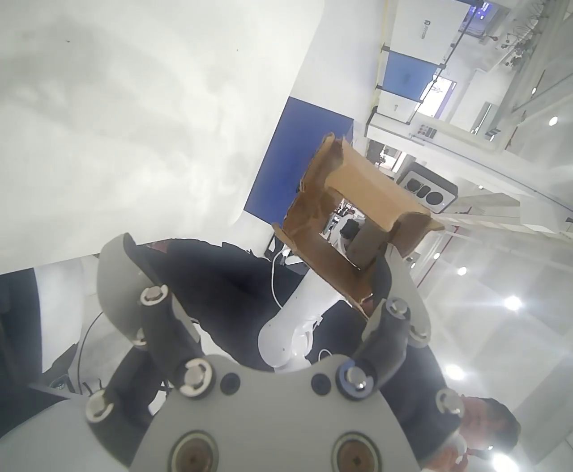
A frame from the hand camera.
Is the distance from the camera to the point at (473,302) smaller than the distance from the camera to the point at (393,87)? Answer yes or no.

No

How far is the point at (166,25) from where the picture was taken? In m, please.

0.22 metres

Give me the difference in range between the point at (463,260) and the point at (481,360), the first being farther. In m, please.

1.59 metres

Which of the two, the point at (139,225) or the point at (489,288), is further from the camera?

The point at (489,288)

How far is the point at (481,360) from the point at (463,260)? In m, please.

2.66 metres

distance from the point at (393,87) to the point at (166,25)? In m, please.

5.55 metres

